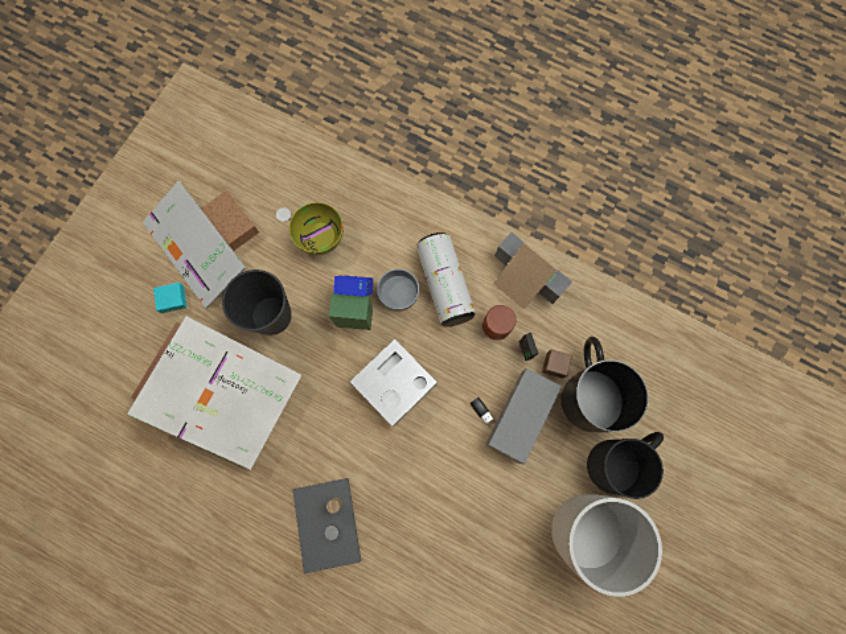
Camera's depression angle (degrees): 77
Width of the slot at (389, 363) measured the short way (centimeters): 1.5
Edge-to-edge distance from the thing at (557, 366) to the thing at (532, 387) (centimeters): 1.4
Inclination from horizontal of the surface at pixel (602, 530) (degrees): 0
